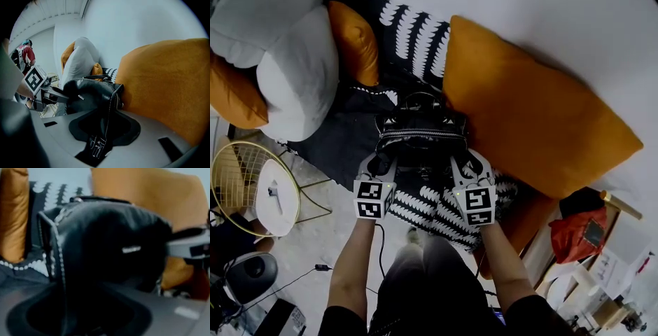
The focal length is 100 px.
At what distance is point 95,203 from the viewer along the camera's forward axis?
0.098 meters

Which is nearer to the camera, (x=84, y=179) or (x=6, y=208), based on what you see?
(x=6, y=208)

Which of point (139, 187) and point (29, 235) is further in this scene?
point (29, 235)

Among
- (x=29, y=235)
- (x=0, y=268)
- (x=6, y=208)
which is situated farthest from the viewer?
(x=29, y=235)

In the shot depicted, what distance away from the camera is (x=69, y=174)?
11.48 inches

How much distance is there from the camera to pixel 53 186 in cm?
28.6

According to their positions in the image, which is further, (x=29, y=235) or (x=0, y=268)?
(x=29, y=235)

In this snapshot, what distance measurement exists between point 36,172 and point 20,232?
26.1 cm

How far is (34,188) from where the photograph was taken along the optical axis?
260 millimetres

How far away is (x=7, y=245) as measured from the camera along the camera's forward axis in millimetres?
226

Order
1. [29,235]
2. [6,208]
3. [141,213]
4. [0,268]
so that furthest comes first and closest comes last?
[29,235] → [0,268] → [6,208] → [141,213]

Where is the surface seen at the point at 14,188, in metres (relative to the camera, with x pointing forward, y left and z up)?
(0.166, 0.247, 0.174)

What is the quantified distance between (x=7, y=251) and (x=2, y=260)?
4.4 cm

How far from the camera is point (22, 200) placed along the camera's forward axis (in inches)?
8.18

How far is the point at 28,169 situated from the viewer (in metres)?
0.234

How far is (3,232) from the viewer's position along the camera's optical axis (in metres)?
0.202

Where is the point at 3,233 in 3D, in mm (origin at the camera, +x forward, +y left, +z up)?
(202, 311, 46)

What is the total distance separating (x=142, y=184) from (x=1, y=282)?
0.507 m

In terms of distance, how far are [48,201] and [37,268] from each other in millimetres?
246

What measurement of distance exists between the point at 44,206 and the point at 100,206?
0.989 feet

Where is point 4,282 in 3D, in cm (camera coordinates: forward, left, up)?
(20.2, 28.7, -10.9)

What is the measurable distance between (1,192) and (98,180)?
299mm

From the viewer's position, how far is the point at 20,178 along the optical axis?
165 millimetres
